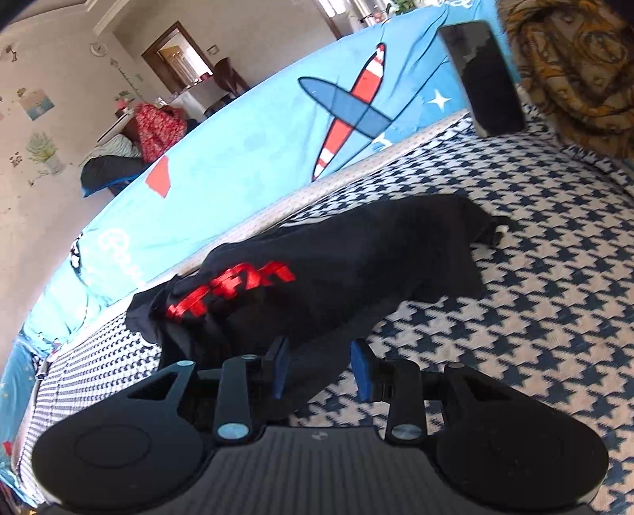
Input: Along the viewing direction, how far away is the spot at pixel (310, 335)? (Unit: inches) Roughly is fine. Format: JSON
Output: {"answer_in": 10}
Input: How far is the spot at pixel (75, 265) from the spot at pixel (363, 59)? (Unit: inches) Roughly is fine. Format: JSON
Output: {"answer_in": 28}
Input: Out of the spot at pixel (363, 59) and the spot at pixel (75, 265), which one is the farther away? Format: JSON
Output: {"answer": "spot at pixel (75, 265)"}
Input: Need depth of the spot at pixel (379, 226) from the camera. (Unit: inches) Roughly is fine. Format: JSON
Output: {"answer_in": 9}
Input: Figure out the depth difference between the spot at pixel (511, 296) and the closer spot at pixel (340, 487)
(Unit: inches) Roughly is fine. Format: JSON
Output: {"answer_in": 5}
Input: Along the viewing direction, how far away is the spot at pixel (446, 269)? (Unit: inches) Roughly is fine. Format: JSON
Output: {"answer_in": 7}
